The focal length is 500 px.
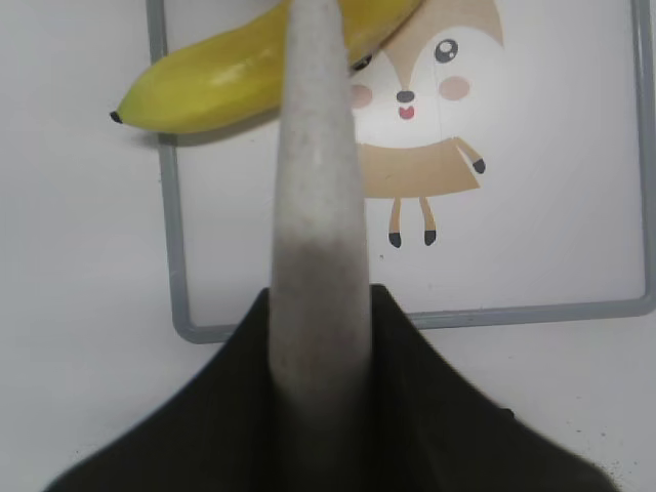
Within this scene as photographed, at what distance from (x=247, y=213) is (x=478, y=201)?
0.10m

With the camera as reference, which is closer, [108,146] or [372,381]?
[372,381]

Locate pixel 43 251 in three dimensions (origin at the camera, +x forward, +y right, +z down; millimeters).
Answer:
(239, -135, 11)

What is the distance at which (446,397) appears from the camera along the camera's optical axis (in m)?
0.08

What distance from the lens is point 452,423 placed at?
0.224ft

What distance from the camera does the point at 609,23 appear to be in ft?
0.72

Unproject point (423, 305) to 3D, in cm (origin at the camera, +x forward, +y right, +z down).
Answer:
(22.9, 4.3, 3.6)

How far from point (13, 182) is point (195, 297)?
101 mm

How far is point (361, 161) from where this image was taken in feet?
0.74

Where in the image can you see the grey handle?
(313,196)

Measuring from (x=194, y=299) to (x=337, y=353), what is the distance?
0.531 feet

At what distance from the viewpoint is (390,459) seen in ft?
0.27

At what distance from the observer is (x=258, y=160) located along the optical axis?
228 millimetres

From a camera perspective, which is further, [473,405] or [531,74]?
[531,74]

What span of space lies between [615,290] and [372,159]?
4.80 inches

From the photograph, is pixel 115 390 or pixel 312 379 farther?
pixel 115 390

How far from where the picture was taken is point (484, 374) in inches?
9.23

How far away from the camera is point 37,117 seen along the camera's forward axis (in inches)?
9.28
